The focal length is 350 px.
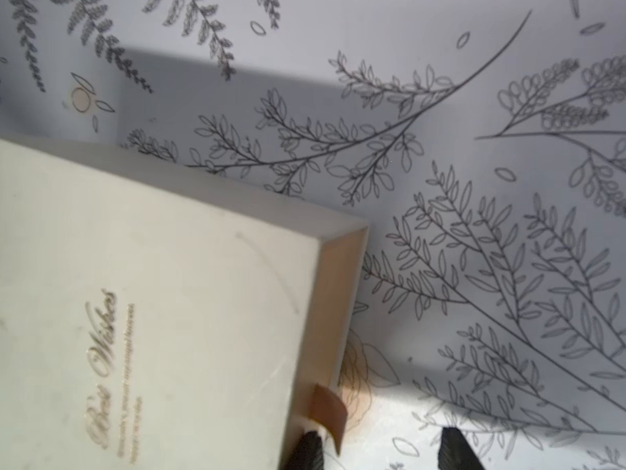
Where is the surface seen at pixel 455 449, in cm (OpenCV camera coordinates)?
(3.6, 5.0, 7.9)

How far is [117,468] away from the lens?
106 mm

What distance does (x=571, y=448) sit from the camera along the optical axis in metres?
0.086

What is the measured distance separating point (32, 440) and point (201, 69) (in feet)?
0.378

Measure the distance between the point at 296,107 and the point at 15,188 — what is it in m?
0.076

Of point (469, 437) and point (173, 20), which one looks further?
point (173, 20)

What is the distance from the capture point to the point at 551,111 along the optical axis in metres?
0.080

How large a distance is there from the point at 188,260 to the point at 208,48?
65 millimetres

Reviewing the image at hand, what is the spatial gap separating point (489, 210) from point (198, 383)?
3.38 inches

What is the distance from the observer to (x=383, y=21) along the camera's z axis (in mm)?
94

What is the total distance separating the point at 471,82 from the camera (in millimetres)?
87

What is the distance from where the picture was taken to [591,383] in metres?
0.082

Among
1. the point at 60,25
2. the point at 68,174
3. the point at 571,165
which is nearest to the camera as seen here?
the point at 571,165

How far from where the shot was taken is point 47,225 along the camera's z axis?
0.347ft

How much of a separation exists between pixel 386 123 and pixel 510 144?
0.034 m

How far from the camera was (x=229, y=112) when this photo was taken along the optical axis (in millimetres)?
116

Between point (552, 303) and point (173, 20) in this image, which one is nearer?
point (552, 303)

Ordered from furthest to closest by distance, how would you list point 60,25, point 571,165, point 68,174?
1. point 60,25
2. point 68,174
3. point 571,165

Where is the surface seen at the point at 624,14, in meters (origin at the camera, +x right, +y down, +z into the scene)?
(0.074, -0.049, 0.072)

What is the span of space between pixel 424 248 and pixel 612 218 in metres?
0.049

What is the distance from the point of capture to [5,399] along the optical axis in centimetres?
12.0

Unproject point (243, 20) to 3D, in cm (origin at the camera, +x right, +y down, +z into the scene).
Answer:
(-1.9, -5.8, 11.0)
